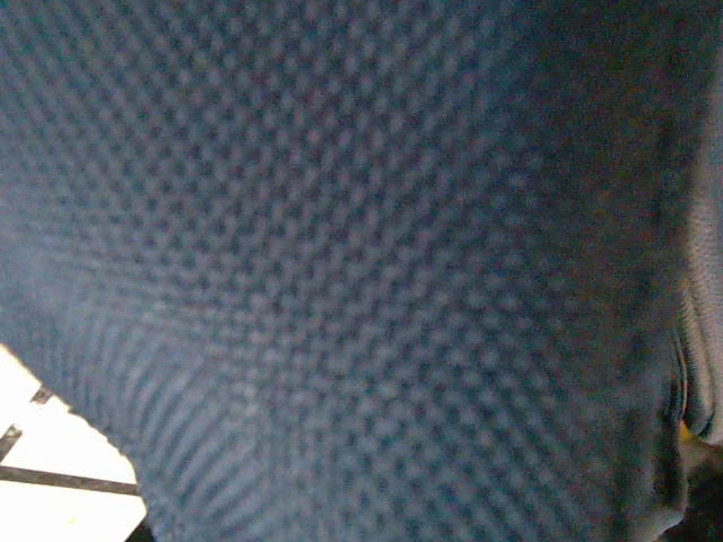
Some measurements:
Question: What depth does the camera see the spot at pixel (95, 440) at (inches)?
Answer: Approx. 5.0 inches.

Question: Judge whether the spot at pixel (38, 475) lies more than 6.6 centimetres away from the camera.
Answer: Yes.

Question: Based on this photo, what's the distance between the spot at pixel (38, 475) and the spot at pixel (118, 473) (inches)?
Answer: Approx. 0.8 inches.

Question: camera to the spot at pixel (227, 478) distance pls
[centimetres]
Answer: Approx. 5.7 centimetres.

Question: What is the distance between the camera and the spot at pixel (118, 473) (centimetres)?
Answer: Approx. 13.4 centimetres.

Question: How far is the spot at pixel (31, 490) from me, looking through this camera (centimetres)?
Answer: Approx. 11.8 centimetres.

